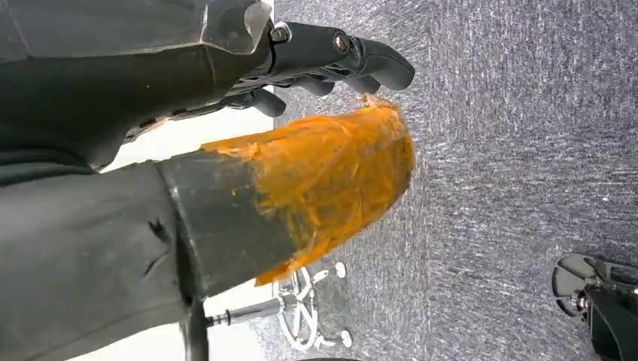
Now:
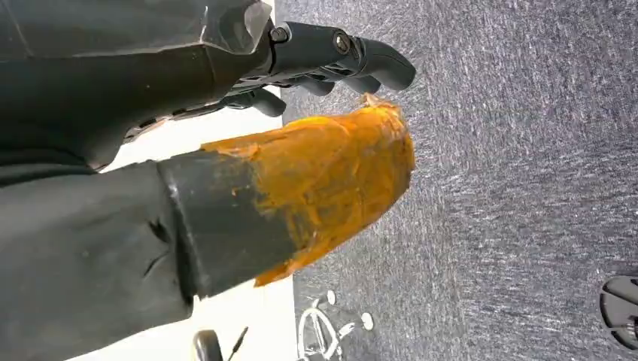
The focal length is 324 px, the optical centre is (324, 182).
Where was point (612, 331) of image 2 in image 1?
[558, 299]
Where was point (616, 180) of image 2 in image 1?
[593, 166]
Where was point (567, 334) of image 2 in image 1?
[519, 298]
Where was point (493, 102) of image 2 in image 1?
[491, 73]
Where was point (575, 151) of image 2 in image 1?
[561, 133]
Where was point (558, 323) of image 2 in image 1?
[513, 288]
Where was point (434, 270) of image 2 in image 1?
[409, 230]
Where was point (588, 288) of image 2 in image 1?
[545, 261]
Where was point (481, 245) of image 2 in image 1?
[456, 212]
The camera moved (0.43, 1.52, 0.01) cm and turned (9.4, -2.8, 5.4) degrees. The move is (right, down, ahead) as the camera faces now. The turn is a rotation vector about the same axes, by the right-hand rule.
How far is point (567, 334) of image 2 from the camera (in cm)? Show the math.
In image 1: (519, 298)
Lens distortion: small
Corrected for the turn = (519, 298) rotated by (-9.4, 2.8, -5.4) degrees = (571, 345)
Parallax in y = 345 − 334 = 11 px
Pixels from centre = 345 − 182 = 163 px
Depth = (focal length × move down − pixels from centre × move ahead) / parallax = (324 × 1.52 − 163 × 0.01) / 11 = (492.48 − 1.63) / 11 = 490.85 / 11 = 44.6 cm
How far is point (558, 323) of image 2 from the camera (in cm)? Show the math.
In image 1: (513, 288)
Lens distortion: small
Corrected for the turn = (513, 288) rotated by (-9.4, 2.8, -5.4) degrees = (562, 334)
Parallax in y = 334 − 323 = 11 px
Pixels from centre = 334 − 182 = 152 px
Depth = (focal length × move down − pixels from centre × move ahead) / parallax = (324 × 1.52 − 152 × 0.01) / 11 = (492.48 − 1.52) / 11 = 490.96 / 11 = 44.6 cm
